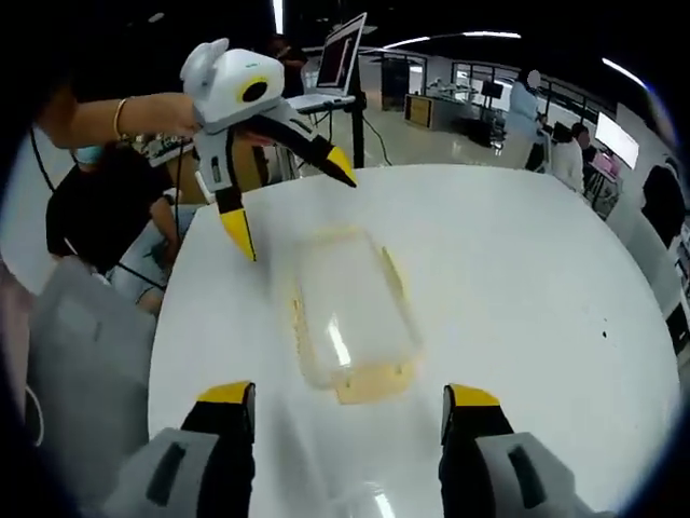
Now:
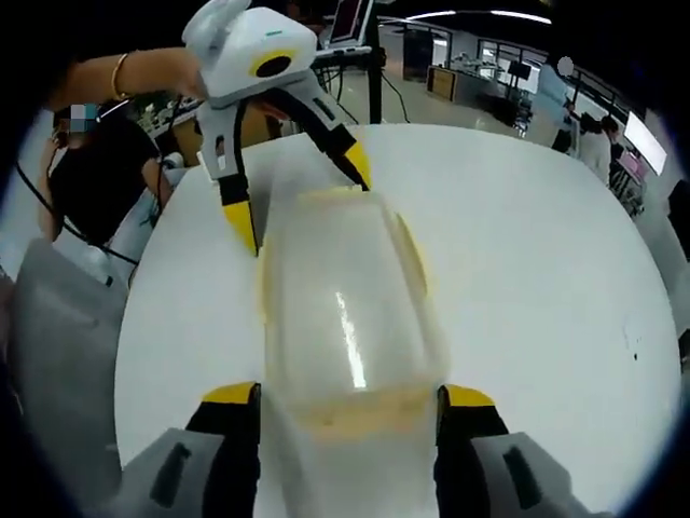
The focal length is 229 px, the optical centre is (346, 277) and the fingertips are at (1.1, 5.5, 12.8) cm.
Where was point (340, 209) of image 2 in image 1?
[335, 245]
